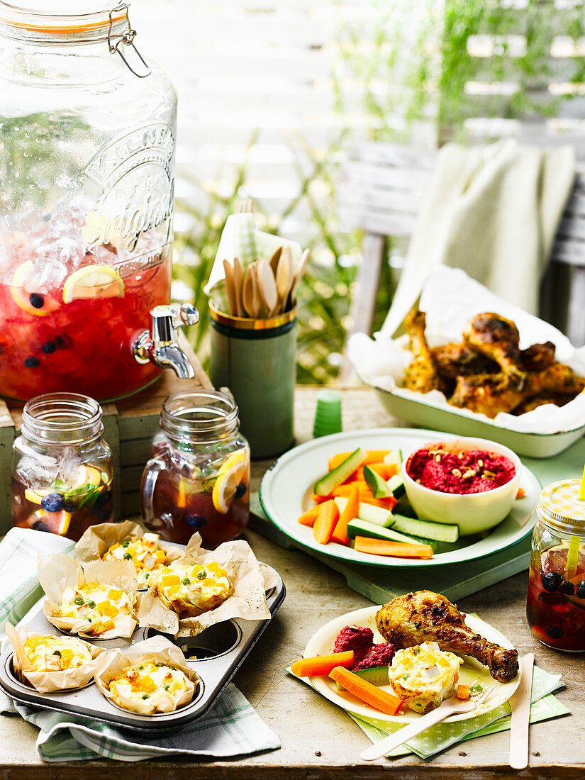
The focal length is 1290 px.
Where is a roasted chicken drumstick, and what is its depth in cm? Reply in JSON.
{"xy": [442, 630], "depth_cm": 104.0}
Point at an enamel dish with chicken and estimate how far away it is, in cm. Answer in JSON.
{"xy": [425, 656], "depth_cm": 102.1}
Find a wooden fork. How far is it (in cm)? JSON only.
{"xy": [422, 725], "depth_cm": 96.9}
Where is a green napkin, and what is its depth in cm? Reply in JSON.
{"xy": [469, 725], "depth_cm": 99.7}
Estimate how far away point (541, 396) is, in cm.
138.7
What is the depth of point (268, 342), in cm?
132.8
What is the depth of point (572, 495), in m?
1.079
